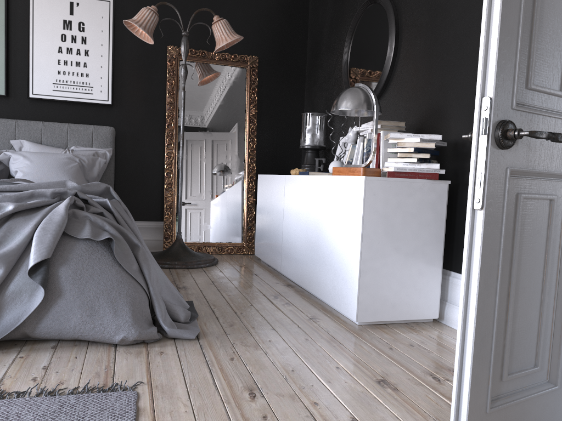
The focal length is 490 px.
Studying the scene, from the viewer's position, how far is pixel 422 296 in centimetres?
292

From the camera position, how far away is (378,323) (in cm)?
293

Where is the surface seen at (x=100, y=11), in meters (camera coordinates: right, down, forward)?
(-1.81, -2.09, 4.88)

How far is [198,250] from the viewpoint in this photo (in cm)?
523

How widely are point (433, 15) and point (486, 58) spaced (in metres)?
2.24

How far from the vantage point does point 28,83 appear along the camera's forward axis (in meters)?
4.74

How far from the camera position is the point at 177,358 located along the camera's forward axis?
2.23 m

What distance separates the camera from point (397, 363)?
230 cm

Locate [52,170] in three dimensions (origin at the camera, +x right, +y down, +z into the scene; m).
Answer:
(-1.98, -0.44, 4.23)

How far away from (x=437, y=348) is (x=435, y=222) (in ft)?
2.46

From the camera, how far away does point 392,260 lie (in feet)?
9.31

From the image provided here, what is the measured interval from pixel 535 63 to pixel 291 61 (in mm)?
4443

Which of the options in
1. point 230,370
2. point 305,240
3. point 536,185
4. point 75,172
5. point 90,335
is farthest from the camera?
point 75,172

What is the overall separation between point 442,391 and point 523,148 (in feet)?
3.66

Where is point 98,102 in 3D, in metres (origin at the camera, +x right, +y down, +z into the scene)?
(-1.86, -1.20, 4.95)

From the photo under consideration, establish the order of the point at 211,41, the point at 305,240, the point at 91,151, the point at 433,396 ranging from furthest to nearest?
the point at 211,41
the point at 91,151
the point at 305,240
the point at 433,396

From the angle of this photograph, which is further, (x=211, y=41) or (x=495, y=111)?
(x=211, y=41)

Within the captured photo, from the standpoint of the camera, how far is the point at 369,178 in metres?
2.74

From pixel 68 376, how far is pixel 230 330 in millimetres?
912

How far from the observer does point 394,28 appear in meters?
3.66

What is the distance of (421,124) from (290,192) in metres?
1.18

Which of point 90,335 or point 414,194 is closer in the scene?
point 90,335

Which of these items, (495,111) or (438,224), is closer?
(495,111)
